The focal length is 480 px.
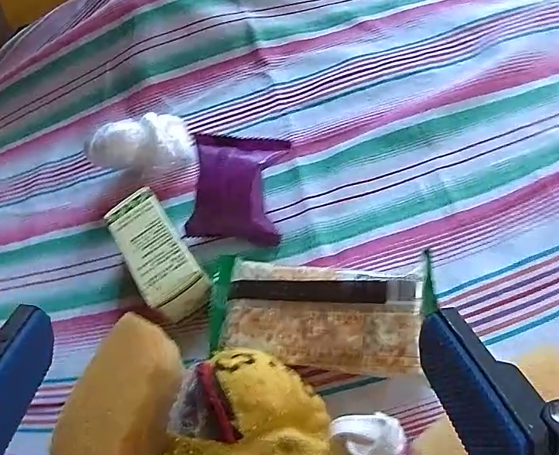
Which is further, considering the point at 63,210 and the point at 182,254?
the point at 63,210

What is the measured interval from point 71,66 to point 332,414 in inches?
13.64

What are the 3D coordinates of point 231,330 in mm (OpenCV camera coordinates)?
(-21, 47, 214)

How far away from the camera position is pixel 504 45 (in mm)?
285

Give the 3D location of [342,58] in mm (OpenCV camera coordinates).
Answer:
(46, -118, 319)

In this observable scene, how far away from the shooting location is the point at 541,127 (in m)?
0.247

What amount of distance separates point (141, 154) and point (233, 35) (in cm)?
12.6

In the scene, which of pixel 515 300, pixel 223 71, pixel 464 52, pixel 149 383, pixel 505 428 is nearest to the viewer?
pixel 505 428

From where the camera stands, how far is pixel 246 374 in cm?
17.2

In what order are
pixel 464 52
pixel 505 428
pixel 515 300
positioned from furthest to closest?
pixel 464 52 → pixel 515 300 → pixel 505 428

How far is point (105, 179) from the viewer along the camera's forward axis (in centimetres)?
32.1

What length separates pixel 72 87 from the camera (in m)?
0.370

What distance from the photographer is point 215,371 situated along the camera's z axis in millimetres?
172

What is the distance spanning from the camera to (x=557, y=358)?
0.128m

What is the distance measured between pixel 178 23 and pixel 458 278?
28.0 cm

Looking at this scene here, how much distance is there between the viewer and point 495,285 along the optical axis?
21.0cm

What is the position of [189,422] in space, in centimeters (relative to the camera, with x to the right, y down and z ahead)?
(-3.3, 7.5, 17.0)

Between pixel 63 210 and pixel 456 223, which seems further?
pixel 63 210

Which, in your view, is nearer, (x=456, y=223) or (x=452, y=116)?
(x=456, y=223)

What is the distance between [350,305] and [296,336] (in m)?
0.027

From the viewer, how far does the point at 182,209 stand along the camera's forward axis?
11.39 inches

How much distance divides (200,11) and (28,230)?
0.216m

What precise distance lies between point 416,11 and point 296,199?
186mm
